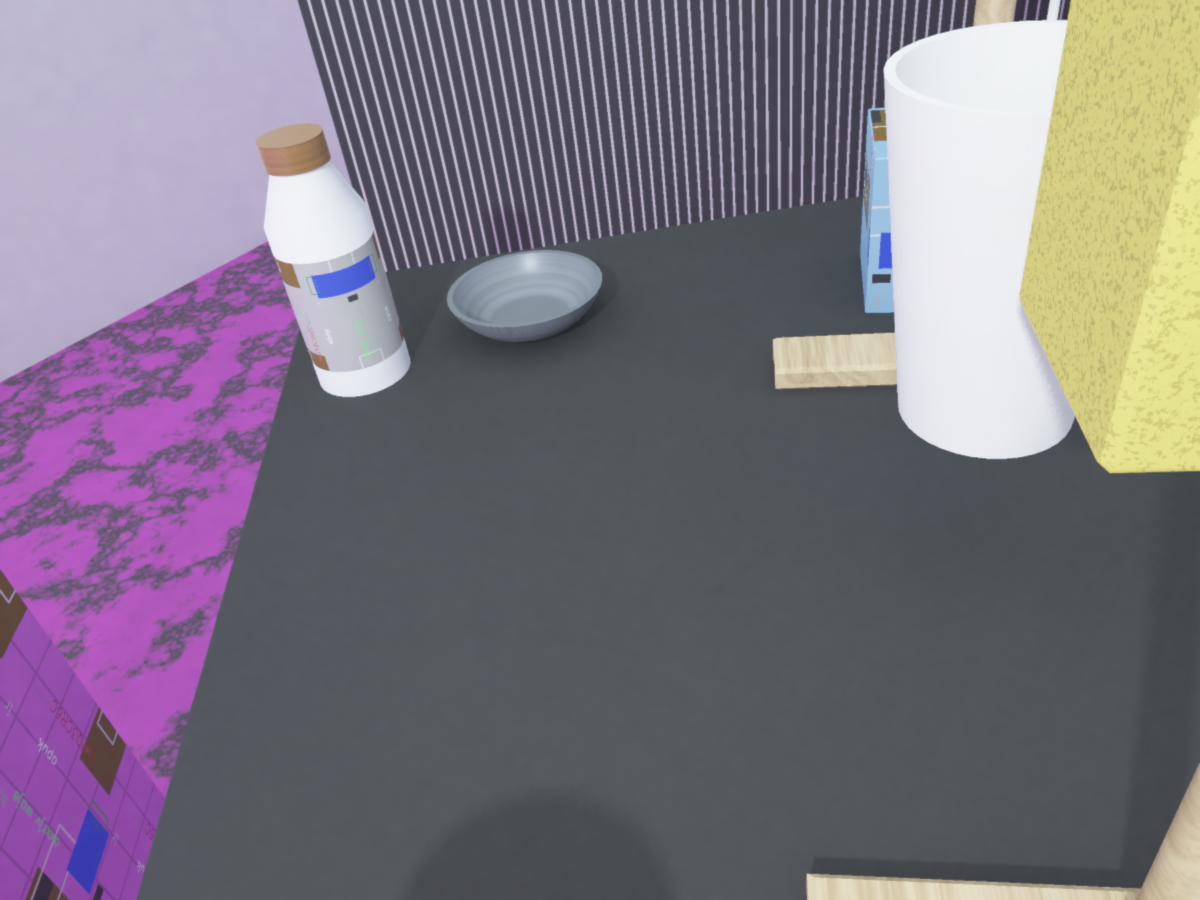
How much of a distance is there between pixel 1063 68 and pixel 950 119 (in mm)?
53

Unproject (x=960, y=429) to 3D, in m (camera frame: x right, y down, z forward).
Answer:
(0.115, -0.007, 0.300)

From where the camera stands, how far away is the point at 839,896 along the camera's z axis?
0.800 ft

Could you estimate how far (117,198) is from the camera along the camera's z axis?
2.438 m

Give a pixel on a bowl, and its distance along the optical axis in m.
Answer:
(525,294), 0.535 m

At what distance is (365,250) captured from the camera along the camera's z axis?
44.7 centimetres

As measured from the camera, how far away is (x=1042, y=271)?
0.203 metres

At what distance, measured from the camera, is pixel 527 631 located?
1.126 ft

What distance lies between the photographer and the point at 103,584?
170.1 cm

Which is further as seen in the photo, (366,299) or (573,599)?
(366,299)

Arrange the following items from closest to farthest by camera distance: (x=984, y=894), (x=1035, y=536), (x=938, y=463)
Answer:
(x=984, y=894) → (x=1035, y=536) → (x=938, y=463)

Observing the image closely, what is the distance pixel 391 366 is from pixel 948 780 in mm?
324

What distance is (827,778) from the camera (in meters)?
0.283

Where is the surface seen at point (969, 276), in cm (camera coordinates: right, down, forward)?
(10.3, -4.8, 26.3)

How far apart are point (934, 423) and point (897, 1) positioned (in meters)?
0.605

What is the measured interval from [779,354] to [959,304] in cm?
17.4

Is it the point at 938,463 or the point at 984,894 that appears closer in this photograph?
the point at 984,894

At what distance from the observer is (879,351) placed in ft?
1.430
